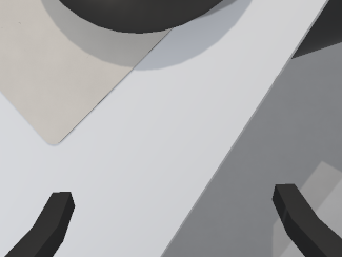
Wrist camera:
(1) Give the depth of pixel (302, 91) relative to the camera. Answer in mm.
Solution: 1100
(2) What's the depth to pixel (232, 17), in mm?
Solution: 237
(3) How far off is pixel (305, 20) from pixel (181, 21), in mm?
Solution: 96
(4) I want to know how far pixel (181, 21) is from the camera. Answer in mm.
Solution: 222
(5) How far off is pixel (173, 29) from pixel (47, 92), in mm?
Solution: 130
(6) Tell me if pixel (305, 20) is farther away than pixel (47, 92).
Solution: No
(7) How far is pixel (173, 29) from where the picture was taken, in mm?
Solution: 245
